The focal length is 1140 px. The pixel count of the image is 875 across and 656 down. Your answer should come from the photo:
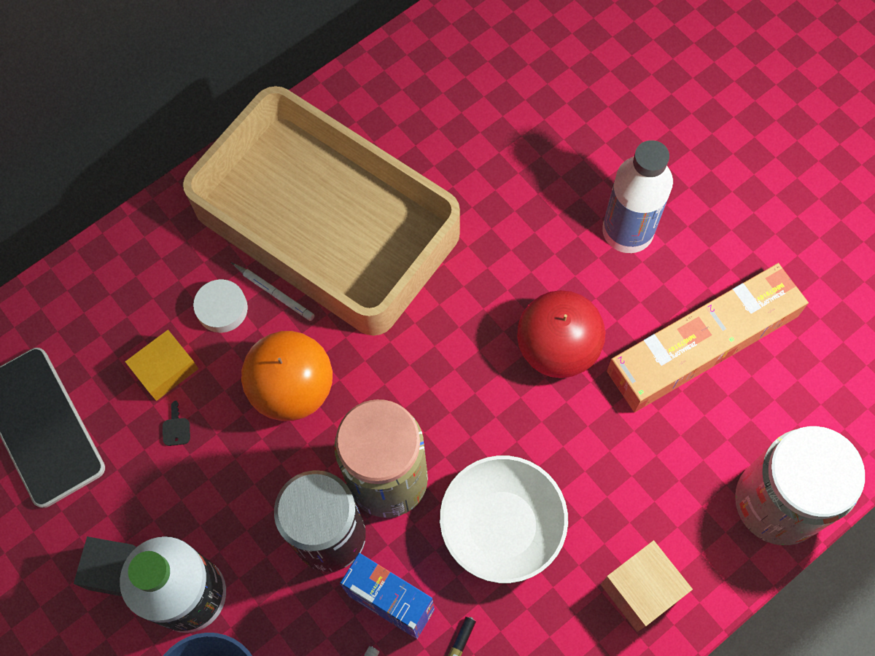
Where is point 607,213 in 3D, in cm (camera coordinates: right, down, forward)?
(16.4, -11.0, 109.9)

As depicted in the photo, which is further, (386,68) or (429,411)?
(386,68)

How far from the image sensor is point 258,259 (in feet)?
3.69

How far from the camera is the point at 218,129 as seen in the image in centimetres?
132.2

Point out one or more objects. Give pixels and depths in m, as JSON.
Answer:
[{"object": "block", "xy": [162, 365], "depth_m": 1.071}, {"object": "box", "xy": [388, 595], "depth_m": 0.930}]

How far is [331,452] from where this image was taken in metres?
1.06

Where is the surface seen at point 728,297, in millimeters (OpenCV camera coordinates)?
(274, -28, 1069)

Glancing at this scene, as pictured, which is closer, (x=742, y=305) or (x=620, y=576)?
(x=620, y=576)

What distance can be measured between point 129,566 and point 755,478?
20.45 inches

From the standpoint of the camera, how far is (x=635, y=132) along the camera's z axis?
3.859 feet

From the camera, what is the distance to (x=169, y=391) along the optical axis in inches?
42.83

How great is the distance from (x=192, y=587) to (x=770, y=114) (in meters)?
0.74

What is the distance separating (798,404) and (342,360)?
17.11 inches

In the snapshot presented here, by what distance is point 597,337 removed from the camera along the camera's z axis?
103.4 centimetres

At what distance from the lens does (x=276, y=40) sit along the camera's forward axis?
126.3cm

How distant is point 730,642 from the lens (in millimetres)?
1790

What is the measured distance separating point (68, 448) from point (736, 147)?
2.373ft

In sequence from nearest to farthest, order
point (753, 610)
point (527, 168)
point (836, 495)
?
point (836, 495) < point (753, 610) < point (527, 168)
